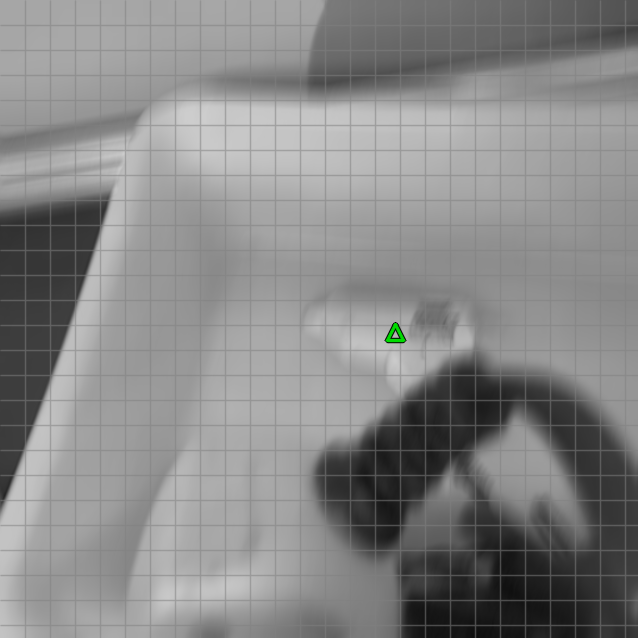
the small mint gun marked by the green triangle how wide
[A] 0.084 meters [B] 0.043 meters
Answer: B
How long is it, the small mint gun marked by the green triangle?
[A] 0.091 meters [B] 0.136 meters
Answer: A
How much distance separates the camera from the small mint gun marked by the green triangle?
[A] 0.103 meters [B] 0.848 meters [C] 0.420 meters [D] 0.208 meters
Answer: C
